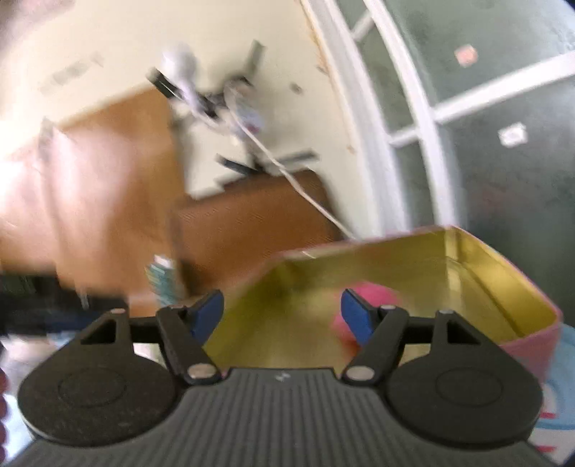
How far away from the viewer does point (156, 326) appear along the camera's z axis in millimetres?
82

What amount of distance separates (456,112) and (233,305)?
1.271ft

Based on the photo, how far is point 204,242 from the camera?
565 millimetres

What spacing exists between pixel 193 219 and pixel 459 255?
1.680 ft

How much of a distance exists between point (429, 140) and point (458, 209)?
11.4 cm

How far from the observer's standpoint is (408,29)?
0.971 ft

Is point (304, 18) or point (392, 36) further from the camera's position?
point (304, 18)

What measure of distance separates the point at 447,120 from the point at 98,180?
0.729 metres

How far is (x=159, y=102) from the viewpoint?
54.6 centimetres

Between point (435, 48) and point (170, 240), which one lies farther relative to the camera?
point (170, 240)

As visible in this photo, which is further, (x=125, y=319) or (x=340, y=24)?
(x=340, y=24)

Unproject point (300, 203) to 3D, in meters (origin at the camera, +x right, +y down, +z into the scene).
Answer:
(0.044, -0.052, 0.572)

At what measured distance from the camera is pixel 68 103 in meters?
0.524

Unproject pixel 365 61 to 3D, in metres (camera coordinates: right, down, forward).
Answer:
(0.198, -0.387, 0.516)

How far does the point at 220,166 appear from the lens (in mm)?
583

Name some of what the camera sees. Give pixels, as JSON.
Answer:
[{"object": "white cable", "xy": [306, 194]}, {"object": "pink toy", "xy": [374, 298]}]

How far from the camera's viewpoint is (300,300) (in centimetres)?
39.0

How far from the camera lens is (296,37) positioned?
58.1 centimetres
